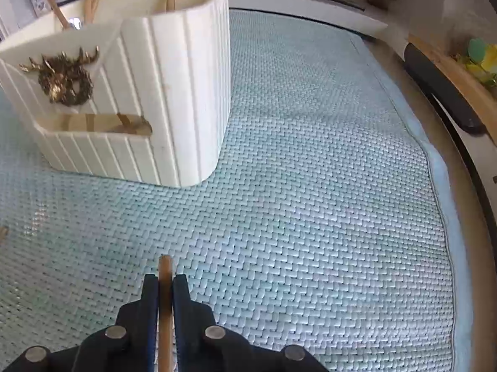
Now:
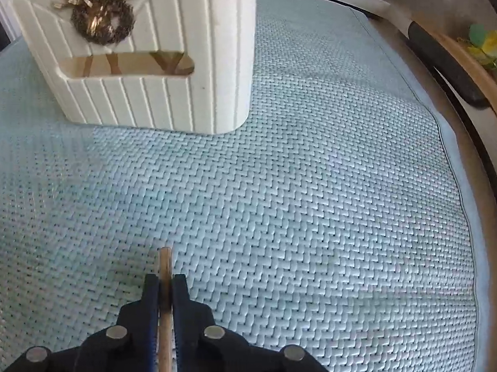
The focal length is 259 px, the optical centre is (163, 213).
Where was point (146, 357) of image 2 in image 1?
on the gripper
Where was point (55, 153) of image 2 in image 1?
[37, 198]
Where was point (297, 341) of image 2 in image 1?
out of view
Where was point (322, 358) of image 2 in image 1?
out of view
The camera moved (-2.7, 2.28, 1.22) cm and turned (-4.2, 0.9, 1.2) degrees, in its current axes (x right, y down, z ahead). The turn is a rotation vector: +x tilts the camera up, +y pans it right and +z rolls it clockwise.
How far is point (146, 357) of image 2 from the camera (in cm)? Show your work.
Match in image 1: it moves with the camera, so can't triangulate
Depth: about 6.7 cm
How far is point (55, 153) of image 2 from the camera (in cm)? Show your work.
Match in image 1: (37, 198)
Lens distortion: too large to triangulate
Depth: about 19.2 cm
